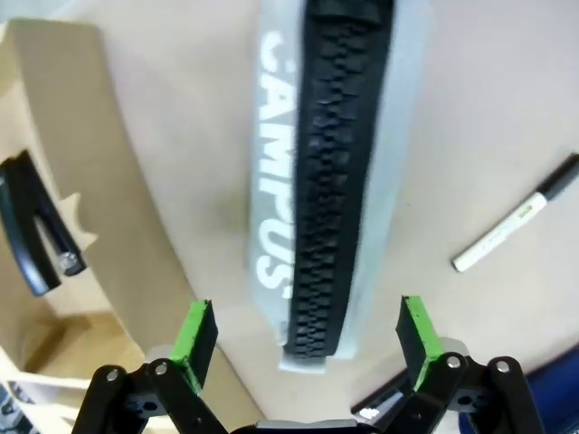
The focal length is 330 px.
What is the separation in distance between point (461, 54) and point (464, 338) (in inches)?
9.20

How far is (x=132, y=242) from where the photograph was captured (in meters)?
0.19

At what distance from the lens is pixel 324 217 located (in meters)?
0.12

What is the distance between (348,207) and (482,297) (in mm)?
197

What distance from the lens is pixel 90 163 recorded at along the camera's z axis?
0.17m

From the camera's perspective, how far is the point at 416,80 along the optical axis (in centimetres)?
17.8

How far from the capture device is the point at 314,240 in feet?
0.41

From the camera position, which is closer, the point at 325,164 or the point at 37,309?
the point at 325,164

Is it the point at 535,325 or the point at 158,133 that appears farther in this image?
the point at 535,325

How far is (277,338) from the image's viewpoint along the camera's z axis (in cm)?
26.6

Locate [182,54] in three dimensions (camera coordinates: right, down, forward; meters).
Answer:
(-0.068, -0.107, 0.183)

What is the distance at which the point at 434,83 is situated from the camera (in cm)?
17.8

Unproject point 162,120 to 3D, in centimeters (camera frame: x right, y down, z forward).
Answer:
(-8.4, -6.8, 20.1)

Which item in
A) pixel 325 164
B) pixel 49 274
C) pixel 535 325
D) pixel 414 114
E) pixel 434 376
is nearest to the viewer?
pixel 434 376

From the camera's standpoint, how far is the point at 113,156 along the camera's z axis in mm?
189

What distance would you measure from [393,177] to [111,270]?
18.1 cm

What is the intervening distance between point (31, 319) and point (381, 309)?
0.34m

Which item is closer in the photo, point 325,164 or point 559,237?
point 325,164

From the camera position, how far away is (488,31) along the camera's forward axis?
15.8 cm

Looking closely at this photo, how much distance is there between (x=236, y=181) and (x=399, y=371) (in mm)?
225

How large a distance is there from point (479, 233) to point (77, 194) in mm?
264

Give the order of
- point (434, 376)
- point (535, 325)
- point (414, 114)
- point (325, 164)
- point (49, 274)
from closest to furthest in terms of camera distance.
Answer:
point (434, 376) → point (325, 164) → point (414, 114) → point (49, 274) → point (535, 325)

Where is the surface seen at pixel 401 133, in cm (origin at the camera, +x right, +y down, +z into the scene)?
(7.0, -5.6, 19.3)
